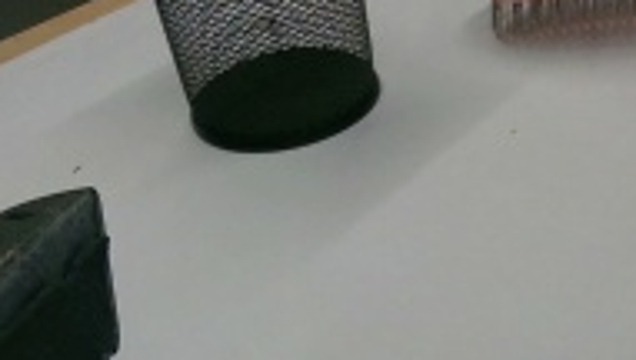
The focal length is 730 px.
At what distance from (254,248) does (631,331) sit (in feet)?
0.398

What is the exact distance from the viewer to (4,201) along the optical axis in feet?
0.978

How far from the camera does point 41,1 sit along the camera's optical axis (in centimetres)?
181.9

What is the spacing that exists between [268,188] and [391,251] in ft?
0.209

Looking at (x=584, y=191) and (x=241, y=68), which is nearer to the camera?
(x=584, y=191)

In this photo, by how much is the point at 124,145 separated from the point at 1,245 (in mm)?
242

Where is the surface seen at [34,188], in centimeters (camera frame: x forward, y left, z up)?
(30.4, 11.5, -0.4)

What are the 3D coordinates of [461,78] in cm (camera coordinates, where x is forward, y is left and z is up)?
(31.9, -6.3, 4.4)

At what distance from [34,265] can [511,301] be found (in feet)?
0.486

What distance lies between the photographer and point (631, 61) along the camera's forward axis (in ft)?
1.001

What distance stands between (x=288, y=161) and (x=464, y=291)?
0.103 meters

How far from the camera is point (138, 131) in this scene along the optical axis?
0.330 m

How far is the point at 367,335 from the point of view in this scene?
20.1 centimetres

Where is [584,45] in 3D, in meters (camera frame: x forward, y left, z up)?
(0.324, -0.120, 0.060)

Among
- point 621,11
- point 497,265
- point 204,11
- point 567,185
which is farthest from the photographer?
point 621,11

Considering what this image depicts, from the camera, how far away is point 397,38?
366 mm

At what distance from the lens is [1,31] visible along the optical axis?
1775mm

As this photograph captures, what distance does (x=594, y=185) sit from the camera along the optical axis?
0.783ft

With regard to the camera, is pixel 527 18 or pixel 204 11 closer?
pixel 204 11

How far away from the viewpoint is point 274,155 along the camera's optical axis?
29.2cm

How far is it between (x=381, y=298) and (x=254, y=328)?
0.125ft

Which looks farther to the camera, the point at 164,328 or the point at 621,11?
the point at 621,11

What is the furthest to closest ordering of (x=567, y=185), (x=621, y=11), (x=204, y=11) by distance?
1. (x=621, y=11)
2. (x=204, y=11)
3. (x=567, y=185)
